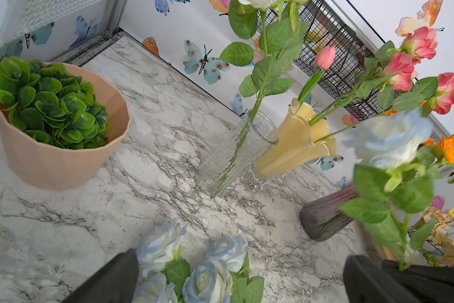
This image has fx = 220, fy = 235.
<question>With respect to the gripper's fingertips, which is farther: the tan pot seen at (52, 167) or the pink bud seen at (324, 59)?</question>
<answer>The pink bud</answer>
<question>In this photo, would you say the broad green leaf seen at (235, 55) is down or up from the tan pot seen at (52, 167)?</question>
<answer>Up</answer>
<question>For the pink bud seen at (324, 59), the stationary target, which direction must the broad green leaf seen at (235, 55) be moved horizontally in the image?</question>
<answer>Right</answer>
